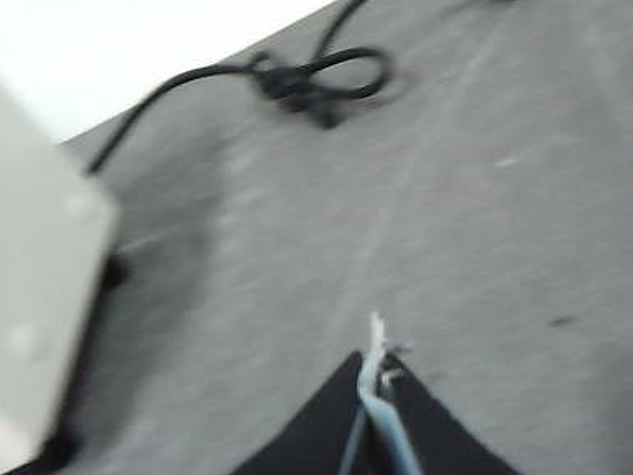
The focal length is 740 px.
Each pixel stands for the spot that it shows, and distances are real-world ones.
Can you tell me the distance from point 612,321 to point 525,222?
76 mm

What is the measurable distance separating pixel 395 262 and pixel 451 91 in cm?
15.5

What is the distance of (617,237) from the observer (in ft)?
0.958

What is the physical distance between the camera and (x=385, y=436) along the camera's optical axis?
0.105 metres

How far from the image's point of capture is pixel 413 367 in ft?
0.972

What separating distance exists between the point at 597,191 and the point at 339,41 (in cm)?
35.5

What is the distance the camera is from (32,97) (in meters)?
0.774

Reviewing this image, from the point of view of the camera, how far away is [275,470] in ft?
0.286

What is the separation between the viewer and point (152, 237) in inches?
20.17

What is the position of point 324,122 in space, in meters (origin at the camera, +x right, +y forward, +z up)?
(0.006, 0.511, 0.080)

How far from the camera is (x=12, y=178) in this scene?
0.396 meters

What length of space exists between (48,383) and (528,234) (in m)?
0.227

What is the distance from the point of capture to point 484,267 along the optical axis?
12.57 inches

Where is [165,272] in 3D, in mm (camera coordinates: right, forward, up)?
(-92, 464, -21)

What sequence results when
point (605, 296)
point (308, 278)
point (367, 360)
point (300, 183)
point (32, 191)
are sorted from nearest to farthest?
point (367, 360) < point (605, 296) < point (308, 278) < point (32, 191) < point (300, 183)

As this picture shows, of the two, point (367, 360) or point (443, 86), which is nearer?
point (367, 360)

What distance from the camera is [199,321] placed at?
40.1 cm

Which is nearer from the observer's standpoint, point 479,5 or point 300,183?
point 300,183

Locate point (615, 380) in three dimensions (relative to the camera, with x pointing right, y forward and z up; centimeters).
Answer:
(10.1, 24.4, -4.8)

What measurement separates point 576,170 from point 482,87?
4.83 inches

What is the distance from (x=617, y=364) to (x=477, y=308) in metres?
0.067

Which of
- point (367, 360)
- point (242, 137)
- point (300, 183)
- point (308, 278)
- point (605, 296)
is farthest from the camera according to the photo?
point (242, 137)

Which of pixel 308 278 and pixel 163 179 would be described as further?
pixel 163 179
